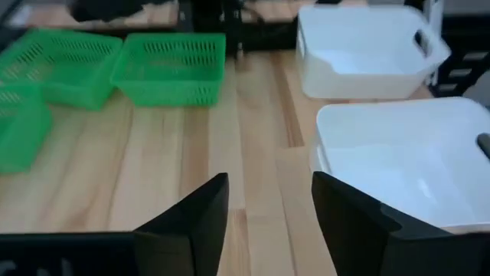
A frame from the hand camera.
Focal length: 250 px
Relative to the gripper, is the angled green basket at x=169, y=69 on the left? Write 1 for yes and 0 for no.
1
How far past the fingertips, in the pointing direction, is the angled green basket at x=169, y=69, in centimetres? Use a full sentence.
Measured along the approach axis, the fingertips are short of the angled green basket at x=169, y=69 by 36cm.
